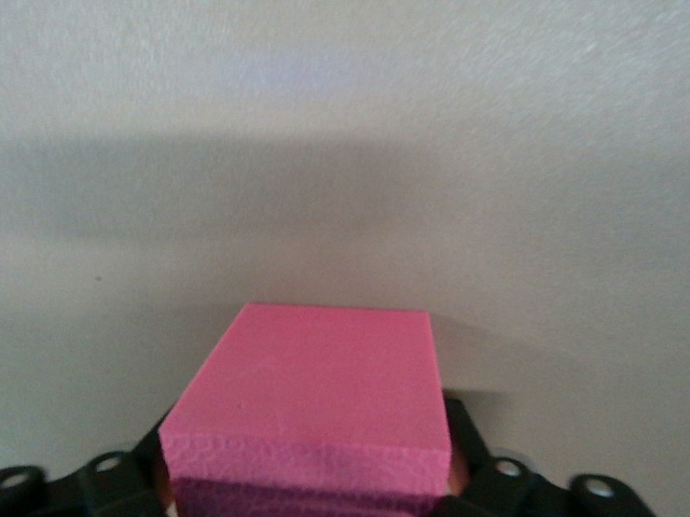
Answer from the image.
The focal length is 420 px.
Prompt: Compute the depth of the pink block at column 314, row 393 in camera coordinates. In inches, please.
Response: The pink block at column 314, row 393 appears at a camera distance of 3.9 in.

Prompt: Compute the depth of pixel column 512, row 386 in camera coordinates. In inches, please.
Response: Pixel column 512, row 386 appears at a camera distance of 5.5 in.

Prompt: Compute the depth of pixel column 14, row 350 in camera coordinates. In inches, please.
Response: Pixel column 14, row 350 appears at a camera distance of 6.1 in.

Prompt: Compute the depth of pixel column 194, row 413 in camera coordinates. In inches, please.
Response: Pixel column 194, row 413 appears at a camera distance of 3.7 in.

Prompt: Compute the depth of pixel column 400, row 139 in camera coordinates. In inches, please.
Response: Pixel column 400, row 139 appears at a camera distance of 4.5 in.

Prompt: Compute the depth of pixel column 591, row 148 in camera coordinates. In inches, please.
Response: Pixel column 591, row 148 appears at a camera distance of 4.4 in.

